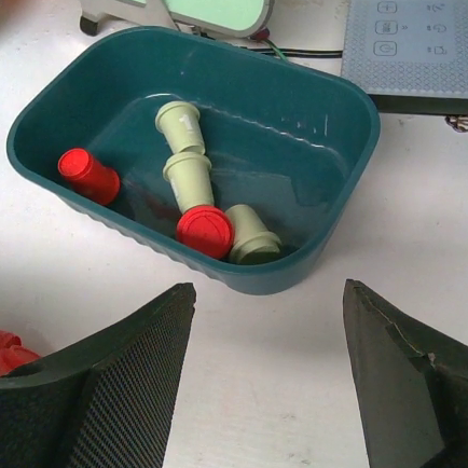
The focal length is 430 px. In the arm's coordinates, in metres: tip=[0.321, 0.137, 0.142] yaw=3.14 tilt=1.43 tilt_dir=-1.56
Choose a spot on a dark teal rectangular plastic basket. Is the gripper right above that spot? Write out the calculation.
Dark teal rectangular plastic basket: at (353, 100)
Where the gripper would land: (285, 382)
Gap right in the picture ≈ 0.056 m
Gap up in the picture ≈ 0.170 m
Picture right, in the arm's axes = (cos(yaw), sin(yaw)) = (cos(3.14), sin(3.14)) = (-1.000, 0.002)
Picture up, in the arm's axes = (-sin(yaw), cos(yaw)) = (-0.002, -1.000)
Move = gap right × picture right + gap up × picture up = 0.056 × (-1.000, 0.002) + 0.170 × (-0.002, -1.000) = (-0.056, -0.170) m
New position = tip + move = (0.321, 0.137) + (-0.056, -0.170) = (0.265, -0.033) m
Length of the move = √((-0.056)² + (-0.170)²) = 0.179 m
Lined up (within 0.02 m)? 0.179 ≥ 0.02, so no
